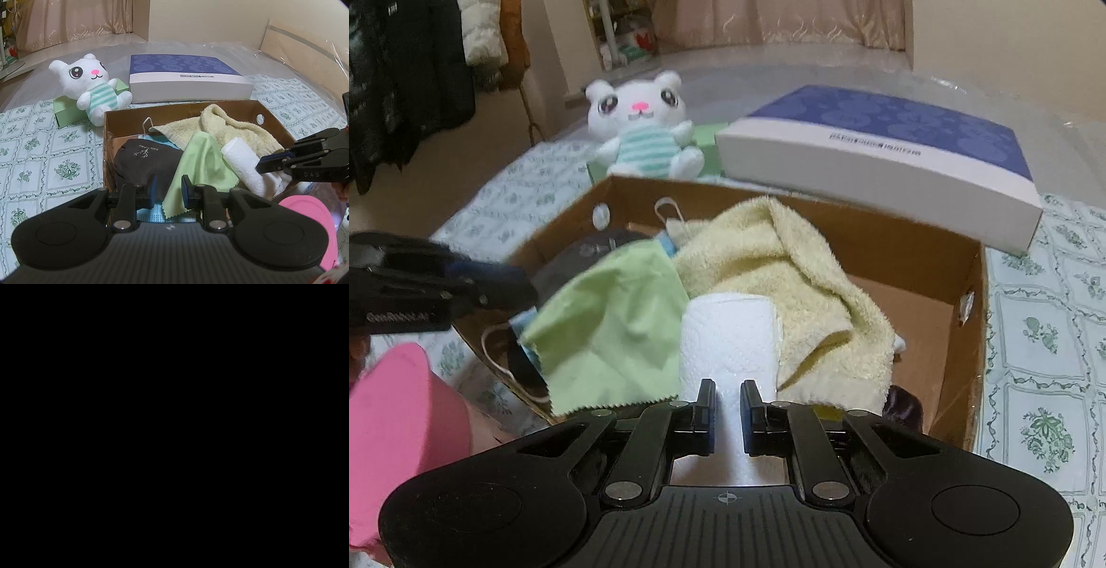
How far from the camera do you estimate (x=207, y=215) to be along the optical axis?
6.5cm

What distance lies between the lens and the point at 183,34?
1071 mm

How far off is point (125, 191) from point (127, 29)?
184.6 centimetres

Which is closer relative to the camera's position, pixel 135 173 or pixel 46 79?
pixel 135 173

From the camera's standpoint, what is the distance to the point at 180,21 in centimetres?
98.6

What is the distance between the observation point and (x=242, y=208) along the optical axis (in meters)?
0.067

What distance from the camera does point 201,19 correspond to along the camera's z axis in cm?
102.1

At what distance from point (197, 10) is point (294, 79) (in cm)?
87.2

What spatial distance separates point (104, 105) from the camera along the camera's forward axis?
0.283 meters

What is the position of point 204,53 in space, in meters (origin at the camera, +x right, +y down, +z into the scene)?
(0.195, -0.478, 0.818)

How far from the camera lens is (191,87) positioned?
1.302 feet

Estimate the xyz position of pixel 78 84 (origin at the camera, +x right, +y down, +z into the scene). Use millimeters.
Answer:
(-172, -102, 258)

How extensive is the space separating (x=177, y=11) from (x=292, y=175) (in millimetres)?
1245

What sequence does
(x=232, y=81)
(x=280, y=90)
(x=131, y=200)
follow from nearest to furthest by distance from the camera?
(x=131, y=200) < (x=232, y=81) < (x=280, y=90)

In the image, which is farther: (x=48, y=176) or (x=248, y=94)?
(x=248, y=94)

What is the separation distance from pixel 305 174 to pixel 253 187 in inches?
3.69

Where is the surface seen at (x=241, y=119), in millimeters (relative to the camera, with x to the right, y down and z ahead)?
(174, -45, 367)

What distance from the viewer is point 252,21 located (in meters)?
1.135

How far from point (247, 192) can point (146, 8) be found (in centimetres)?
131.9

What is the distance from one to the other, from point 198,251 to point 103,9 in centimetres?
197.3

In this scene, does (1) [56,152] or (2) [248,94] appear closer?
(1) [56,152]

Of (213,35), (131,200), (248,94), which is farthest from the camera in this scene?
(213,35)

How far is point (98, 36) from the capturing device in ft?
4.450
